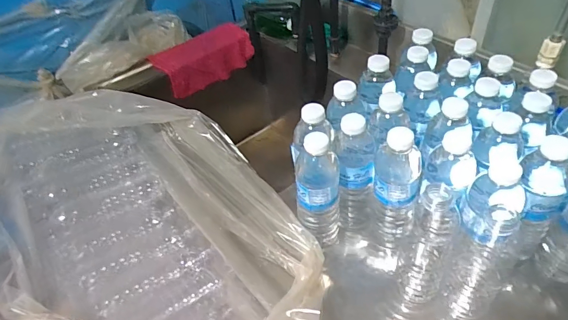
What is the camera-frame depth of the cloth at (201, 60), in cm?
108.4
